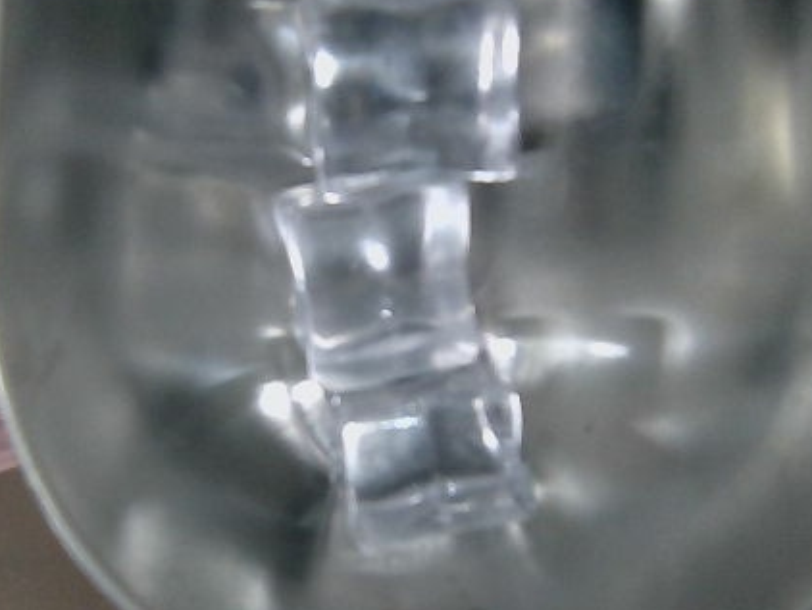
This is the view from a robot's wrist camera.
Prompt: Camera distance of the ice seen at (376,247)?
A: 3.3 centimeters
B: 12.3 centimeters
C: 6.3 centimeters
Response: B

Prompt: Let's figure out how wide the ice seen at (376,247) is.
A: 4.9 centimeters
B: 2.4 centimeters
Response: B

